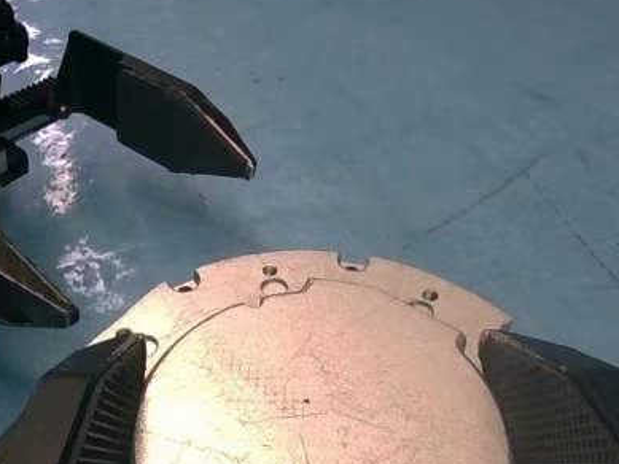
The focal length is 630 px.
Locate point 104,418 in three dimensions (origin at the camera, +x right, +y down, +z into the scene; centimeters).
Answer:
(-2.7, 2.4, 7.8)

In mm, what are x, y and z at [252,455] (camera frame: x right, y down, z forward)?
(-8, 32, 87)

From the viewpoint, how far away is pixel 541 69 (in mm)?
273

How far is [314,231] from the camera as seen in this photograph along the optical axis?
0.647ft

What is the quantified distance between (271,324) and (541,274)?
0.11m

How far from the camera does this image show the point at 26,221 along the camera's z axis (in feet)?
0.66

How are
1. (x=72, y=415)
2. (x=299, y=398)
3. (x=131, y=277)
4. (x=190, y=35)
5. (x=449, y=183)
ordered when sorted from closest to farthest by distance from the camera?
(x=72, y=415) → (x=299, y=398) → (x=131, y=277) → (x=449, y=183) → (x=190, y=35)

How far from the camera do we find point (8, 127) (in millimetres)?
182

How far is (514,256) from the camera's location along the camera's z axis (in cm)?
19.0

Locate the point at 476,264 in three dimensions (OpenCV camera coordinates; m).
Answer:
(0.048, 0.010, 0.187)

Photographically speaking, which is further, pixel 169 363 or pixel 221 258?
pixel 221 258

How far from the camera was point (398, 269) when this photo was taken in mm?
124

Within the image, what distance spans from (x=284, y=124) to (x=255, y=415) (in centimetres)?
16.7

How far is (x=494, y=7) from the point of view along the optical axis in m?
0.32

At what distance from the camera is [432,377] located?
3.92 inches

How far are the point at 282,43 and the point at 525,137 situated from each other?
0.401 feet

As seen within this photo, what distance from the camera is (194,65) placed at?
0.937 feet

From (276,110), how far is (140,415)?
17.8cm

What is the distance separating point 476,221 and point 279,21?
168mm

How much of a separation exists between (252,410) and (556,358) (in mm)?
44

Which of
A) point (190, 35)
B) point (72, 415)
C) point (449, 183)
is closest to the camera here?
point (72, 415)

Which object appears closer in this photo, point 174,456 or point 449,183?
point 174,456
